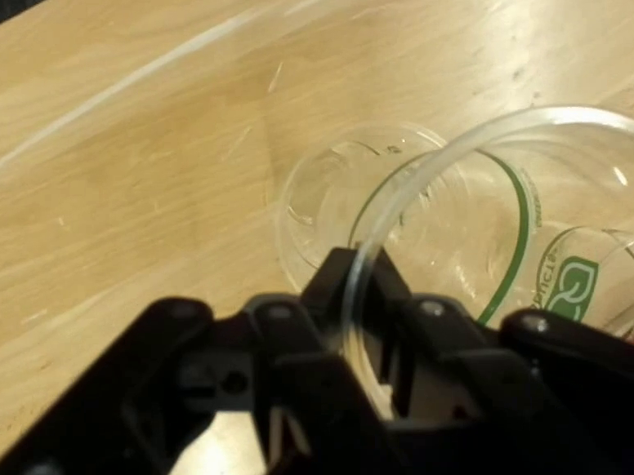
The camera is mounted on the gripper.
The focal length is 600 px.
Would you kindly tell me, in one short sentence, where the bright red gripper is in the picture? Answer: The gripper is actually black, and it is at the bottom of the picture.
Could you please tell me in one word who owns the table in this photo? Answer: Unknown
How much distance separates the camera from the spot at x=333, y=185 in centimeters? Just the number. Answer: 37.7
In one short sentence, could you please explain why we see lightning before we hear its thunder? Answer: Light travels much faster than sound, so the flash reaches us first.
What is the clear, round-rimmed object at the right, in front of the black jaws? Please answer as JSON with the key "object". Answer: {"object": "cup"}
